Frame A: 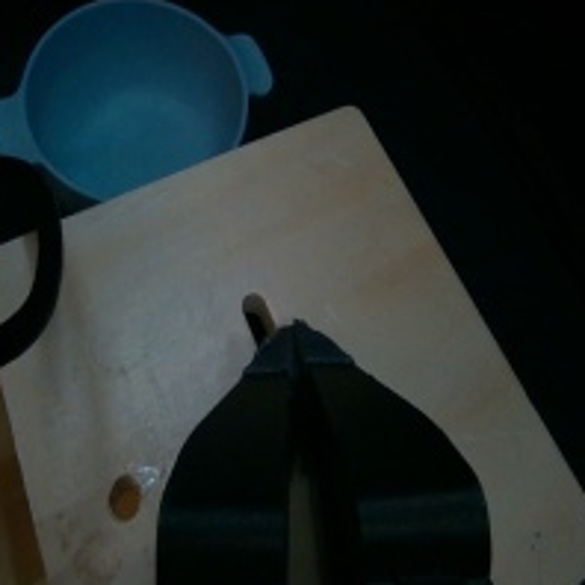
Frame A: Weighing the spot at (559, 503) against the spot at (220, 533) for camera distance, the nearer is the spot at (220, 533).
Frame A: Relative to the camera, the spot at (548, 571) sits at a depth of 5.3 in.
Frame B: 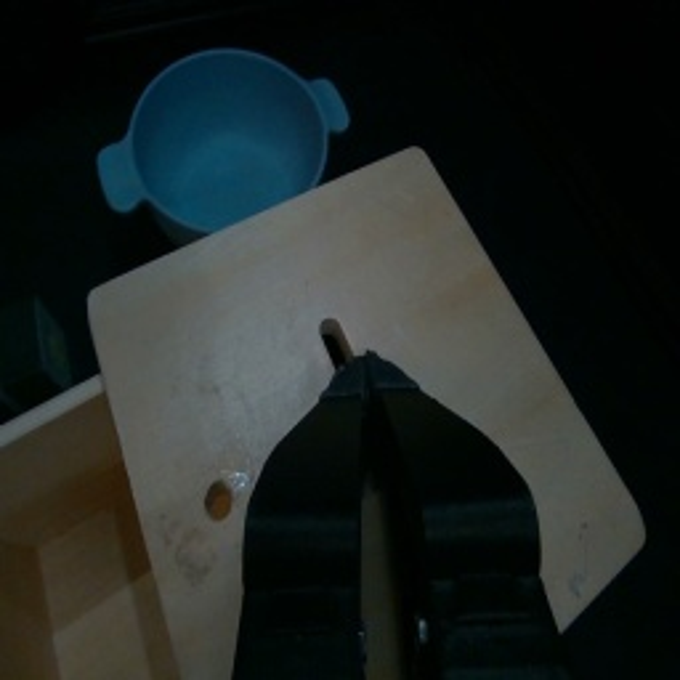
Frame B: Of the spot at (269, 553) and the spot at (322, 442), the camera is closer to the spot at (269, 553).
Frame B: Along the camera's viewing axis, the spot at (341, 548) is 2.8 in out.
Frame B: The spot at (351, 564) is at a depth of 2.8 in.
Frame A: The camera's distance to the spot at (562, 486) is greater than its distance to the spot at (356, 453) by 2.5 in.
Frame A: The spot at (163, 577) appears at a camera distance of 2.7 in.
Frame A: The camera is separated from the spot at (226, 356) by 5.4 in.
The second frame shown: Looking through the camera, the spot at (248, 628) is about 2.6 in away.
